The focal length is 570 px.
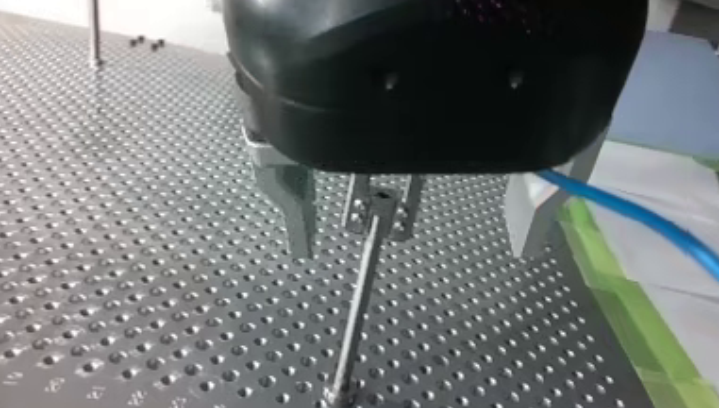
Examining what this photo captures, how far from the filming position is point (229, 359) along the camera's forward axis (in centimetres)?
31.9

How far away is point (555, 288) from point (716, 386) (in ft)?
0.406

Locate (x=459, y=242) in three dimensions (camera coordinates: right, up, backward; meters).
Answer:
(0.085, -0.033, -0.487)

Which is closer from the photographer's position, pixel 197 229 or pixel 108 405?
pixel 108 405

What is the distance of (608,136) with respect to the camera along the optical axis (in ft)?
2.949

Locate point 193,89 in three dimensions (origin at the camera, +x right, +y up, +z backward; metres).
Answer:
(-0.201, 0.138, -0.706)

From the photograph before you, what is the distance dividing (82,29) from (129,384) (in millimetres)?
703

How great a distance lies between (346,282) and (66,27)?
0.670 metres

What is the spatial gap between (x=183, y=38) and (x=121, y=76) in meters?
0.628

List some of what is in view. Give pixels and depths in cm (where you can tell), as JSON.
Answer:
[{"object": "forked clip", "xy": [382, 210], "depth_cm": 25.5}, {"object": "blue cable", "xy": [663, 225]}]

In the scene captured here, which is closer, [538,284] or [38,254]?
[38,254]

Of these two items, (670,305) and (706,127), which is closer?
(670,305)

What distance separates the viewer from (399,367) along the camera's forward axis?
337 mm

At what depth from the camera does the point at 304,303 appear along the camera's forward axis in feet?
1.229

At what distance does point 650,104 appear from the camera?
1.005 meters

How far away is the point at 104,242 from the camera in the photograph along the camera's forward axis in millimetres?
394

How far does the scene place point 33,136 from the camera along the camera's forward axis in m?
0.514

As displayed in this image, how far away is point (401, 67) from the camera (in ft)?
0.254
